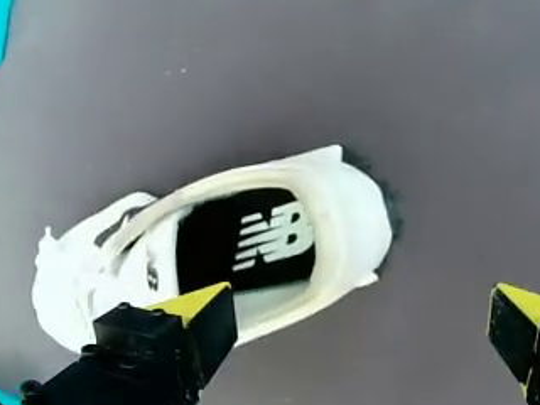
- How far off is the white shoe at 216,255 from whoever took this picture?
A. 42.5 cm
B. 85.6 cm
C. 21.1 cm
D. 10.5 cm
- C. 21.1 cm
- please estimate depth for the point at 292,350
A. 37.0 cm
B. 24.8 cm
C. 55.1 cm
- B. 24.8 cm
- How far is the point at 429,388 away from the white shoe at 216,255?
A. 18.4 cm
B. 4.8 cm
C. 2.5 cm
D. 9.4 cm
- A. 18.4 cm
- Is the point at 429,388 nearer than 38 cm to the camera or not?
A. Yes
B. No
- A. Yes
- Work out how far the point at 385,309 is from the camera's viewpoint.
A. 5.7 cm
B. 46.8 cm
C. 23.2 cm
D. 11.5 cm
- C. 23.2 cm
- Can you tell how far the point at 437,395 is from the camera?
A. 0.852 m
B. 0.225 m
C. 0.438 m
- B. 0.225 m
